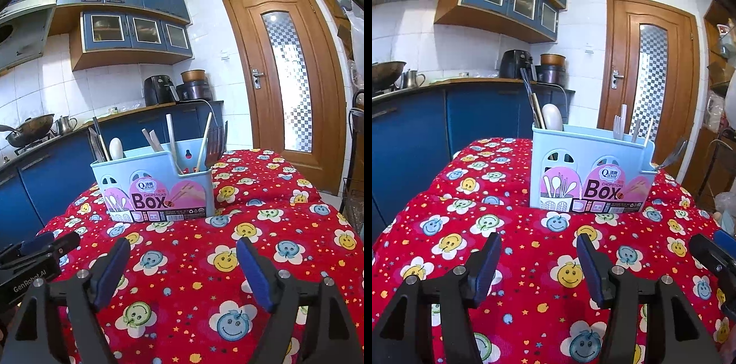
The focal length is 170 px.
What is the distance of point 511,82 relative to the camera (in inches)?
30.91

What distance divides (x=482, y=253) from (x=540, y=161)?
0.471 ft

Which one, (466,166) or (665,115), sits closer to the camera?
(466,166)

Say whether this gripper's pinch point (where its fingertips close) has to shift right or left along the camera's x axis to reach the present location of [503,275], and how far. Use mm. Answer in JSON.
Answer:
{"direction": "left", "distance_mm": 36}

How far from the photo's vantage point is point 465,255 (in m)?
0.149

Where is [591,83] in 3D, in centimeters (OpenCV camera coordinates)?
(36.0, -90.0, 137.6)

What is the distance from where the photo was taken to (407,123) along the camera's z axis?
0.411 m

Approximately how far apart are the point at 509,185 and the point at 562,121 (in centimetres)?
13.5

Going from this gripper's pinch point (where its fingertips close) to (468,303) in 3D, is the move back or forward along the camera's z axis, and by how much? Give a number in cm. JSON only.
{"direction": "back", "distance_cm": 7.4}

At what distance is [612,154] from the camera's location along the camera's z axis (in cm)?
20.3

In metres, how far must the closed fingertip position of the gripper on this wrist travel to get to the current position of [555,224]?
0.084

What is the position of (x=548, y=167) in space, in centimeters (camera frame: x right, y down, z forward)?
(-0.6, -1.7, 21.2)

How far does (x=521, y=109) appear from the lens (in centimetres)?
96.6

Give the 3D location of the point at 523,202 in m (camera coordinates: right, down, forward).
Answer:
(-0.049, 0.033, 0.270)

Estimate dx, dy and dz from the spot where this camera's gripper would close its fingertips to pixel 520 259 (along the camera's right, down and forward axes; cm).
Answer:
(-2.2, 3.6, 3.2)

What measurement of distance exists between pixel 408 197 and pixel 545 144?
633 millimetres

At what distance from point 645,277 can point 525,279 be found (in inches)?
5.00

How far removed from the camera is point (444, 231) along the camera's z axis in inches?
6.73

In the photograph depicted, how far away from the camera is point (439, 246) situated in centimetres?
15.0

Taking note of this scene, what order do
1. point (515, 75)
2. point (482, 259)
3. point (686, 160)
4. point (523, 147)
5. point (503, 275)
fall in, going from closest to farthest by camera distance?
point (482, 259) → point (503, 275) → point (523, 147) → point (515, 75) → point (686, 160)

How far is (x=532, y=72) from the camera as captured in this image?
1067mm

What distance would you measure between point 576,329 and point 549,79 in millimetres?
1548

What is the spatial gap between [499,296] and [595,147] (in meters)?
0.187

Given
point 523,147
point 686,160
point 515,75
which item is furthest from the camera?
point 686,160

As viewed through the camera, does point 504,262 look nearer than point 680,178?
Yes

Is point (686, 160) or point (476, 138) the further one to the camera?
point (686, 160)

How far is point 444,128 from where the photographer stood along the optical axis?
56.8 centimetres
